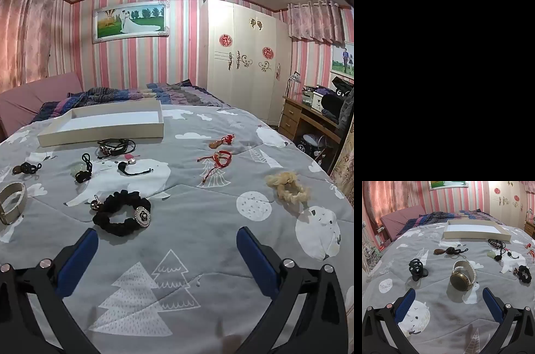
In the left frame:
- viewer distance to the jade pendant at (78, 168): 257 mm.
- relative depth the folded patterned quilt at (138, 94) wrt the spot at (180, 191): 1453 mm.
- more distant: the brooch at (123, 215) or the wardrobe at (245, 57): The wardrobe.
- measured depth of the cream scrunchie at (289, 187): 235 mm.
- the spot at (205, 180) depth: 251 mm.
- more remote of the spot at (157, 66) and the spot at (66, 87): The spot at (157, 66).
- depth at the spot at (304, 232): 172 mm.
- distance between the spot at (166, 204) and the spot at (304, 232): 197 mm.
